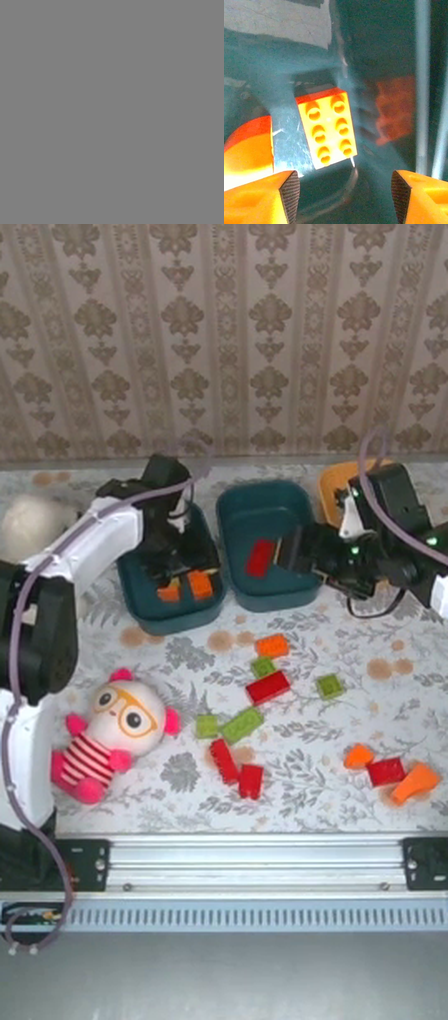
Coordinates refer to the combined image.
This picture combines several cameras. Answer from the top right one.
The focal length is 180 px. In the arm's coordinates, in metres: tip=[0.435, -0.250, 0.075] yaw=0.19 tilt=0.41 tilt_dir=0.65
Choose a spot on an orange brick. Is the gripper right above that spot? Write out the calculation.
Orange brick: pixel (326, 127)
Going straight down, the gripper lands at: (327, 151)
Offset right in the image ≈ 0.000 m
Offset up in the image ≈ 0.017 m
Image right, in the arm's axes = (cos(yaw), sin(yaw)) = (cos(0.19), sin(0.19)) = (0.982, 0.189)
Image up, in the arm's axes = (-sin(yaw), cos(yaw)) = (-0.189, 0.982)
Move = offset right × image right + offset up × image up = 0.000 × (0.982, 0.189) + 0.017 × (-0.189, 0.982) = (-0.003, 0.017) m
Target = tip + move = (0.435, -0.250) + (-0.003, 0.017) = (0.432, -0.233) m
Length of the move = √((-0.003)² + 0.017²) = 0.017 m
Lined up (within 0.02 m)? 0.017 < 0.02, so yes
